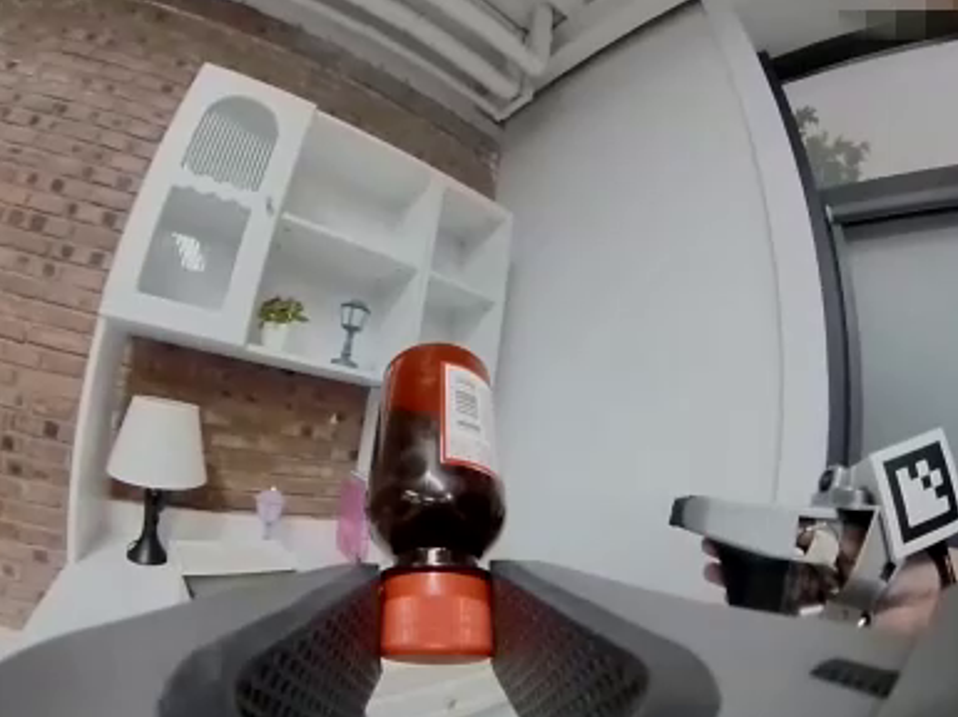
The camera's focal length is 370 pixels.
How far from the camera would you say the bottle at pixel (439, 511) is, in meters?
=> Approx. 0.107 meters
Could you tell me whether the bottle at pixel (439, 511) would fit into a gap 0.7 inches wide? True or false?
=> False
